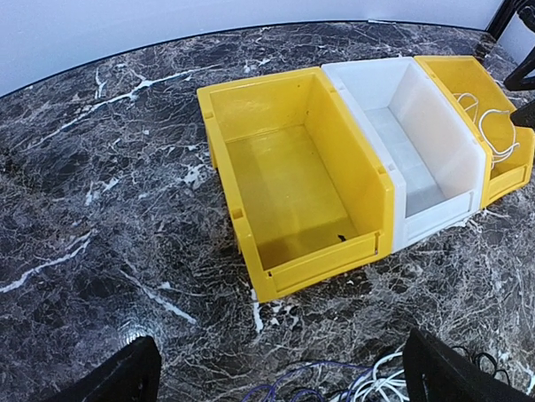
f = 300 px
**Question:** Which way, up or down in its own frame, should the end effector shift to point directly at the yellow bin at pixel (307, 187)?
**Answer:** Down

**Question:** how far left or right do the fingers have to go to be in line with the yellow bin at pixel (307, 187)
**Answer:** Right by 27 mm

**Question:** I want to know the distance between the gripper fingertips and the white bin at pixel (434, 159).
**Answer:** 292 mm

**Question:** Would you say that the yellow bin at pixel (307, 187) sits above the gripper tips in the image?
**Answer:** Yes

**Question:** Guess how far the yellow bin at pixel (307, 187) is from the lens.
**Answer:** 298 mm

